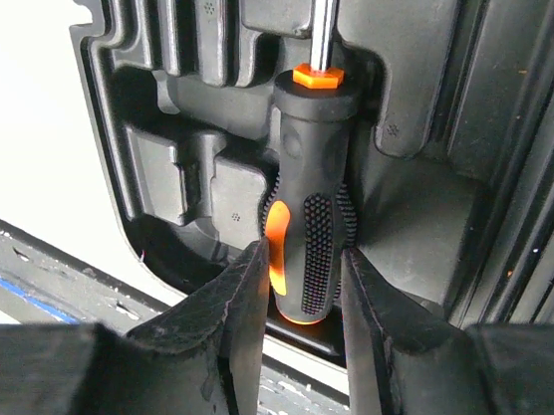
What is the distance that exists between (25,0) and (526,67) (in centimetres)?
20.5

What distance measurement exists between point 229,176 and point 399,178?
0.057m

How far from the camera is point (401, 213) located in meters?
0.134

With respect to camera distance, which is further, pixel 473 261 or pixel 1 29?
pixel 1 29

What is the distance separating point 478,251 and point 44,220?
26.5 cm

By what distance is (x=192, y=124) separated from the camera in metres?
0.157

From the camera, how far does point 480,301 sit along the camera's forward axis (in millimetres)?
119

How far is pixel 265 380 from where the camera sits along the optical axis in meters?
0.248

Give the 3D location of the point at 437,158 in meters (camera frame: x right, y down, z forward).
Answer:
(0.045, -0.014, 0.117)

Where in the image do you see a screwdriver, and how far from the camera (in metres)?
(308, 204), 0.129 metres

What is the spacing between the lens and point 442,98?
0.104m

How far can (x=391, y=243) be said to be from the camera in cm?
14.1

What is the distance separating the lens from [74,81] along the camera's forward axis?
8.14 inches

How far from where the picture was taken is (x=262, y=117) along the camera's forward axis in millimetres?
142

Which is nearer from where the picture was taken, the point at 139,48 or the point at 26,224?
the point at 139,48

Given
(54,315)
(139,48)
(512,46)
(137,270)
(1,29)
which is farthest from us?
(54,315)

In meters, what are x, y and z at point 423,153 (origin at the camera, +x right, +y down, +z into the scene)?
(0.041, -0.015, 0.117)

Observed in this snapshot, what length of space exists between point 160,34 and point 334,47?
54mm
